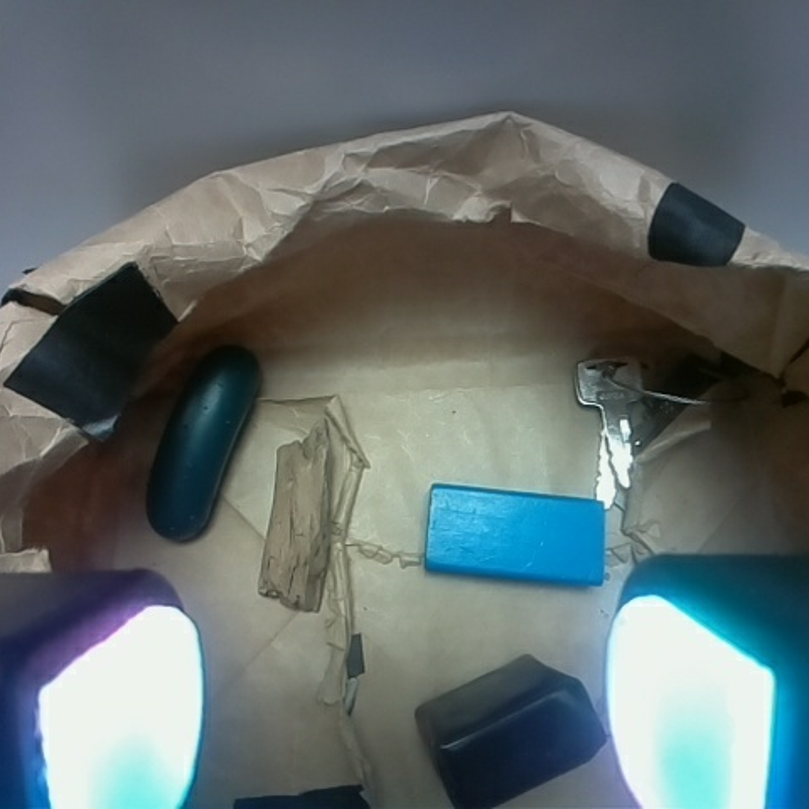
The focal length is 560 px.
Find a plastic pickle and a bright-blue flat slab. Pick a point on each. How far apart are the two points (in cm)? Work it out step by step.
Plastic pickle: at (203, 442), depth ≈ 20.1 cm
Bright-blue flat slab: at (514, 533), depth ≈ 19.4 cm
Offset in the image plane ≈ 11.6 cm
Depth offset = 20.1 - 19.4 = 0.7 cm
Distance = sqrt(offset in the image plane^2 + depth offset^2) = sqrt(11.6^2 + 0.7^2) = 11.6 cm
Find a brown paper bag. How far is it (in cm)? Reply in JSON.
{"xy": [432, 186], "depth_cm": 14.7}
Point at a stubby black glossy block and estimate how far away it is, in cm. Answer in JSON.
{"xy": [508, 727], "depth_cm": 15.6}
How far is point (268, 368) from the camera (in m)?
0.222
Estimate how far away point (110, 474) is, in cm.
21.5
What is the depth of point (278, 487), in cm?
20.7
